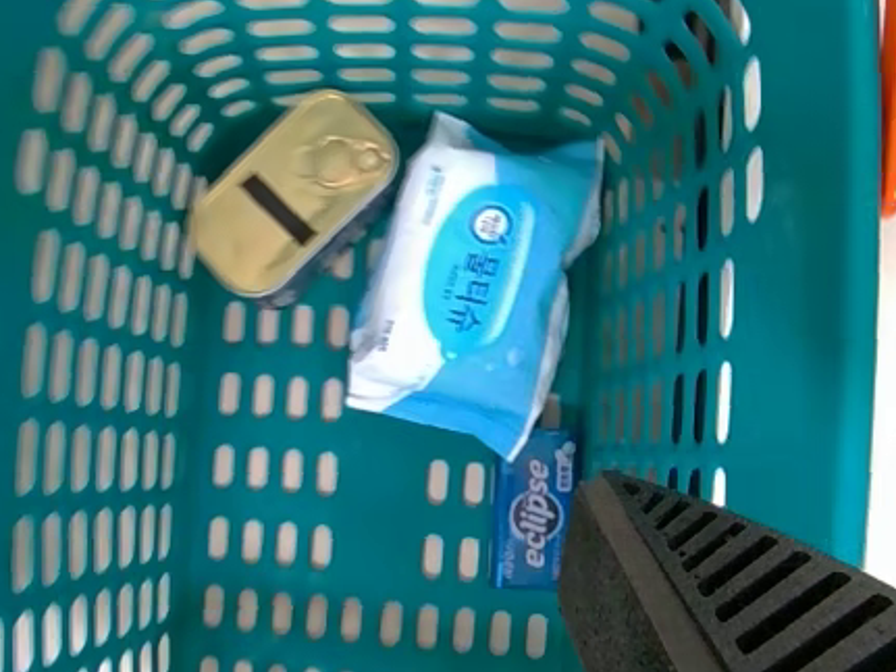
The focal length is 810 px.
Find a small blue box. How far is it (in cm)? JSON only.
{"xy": [535, 521], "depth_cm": 37.8}
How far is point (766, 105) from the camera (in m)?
0.237
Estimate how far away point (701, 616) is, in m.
0.085
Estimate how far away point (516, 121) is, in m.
0.390
